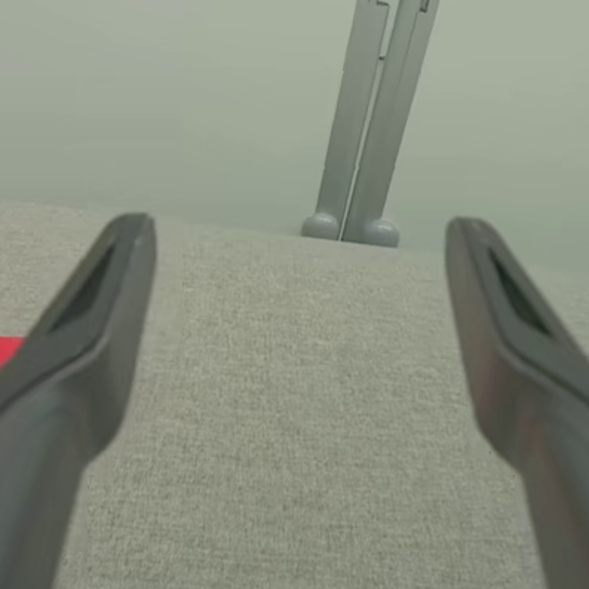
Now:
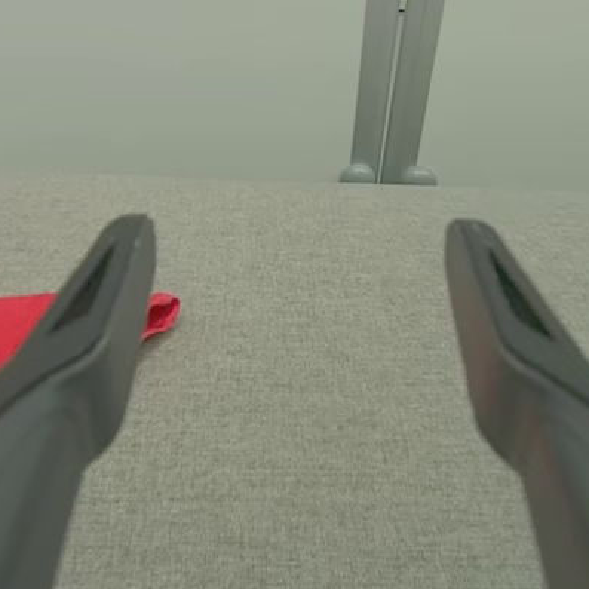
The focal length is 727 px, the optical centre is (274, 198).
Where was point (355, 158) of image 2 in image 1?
[320, 207]
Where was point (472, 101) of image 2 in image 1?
[440, 163]
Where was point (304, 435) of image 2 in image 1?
[248, 513]
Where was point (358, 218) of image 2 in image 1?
[320, 279]
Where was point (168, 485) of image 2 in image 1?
[101, 559]
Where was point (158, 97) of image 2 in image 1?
[128, 127]
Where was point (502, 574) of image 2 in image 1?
out of view
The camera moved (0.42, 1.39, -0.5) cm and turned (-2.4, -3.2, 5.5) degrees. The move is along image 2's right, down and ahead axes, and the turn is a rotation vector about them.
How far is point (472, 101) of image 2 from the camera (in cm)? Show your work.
Match in image 1: (440, 163)
Lens distortion: small
Without the rotation = (440, 163) rotated by (2.4, 3.2, -5.5) degrees = (478, 114)
Shift in y = 114 - 101 = 13 px
Pixels from centre = 114 - 198 = -84 px
Depth = (focal length * move down - pixels from centre * move ahead) / shift = (727 * 1.39 - (-84) * (-0.5)) / 13 = (1010.53 - 42) / 13 = 968.53 / 13 = 74.5 cm
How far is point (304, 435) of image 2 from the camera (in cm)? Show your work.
Match in image 1: (248, 513)
Lens distortion: small
Without the rotation = (248, 513) rotated by (2.4, 3.2, -5.5) degrees = (317, 477)
Shift in y = 477 - 435 = 42 px
Pixels from centre = 477 - 198 = 279 px
Depth = (focal length * move down - pixels from centre * move ahead) / shift = (727 * 1.39 - 279 * (-0.5)) / 42 = (1010.53 - (-139.5)) / 42 = 1150.03 / 42 = 27.4 cm
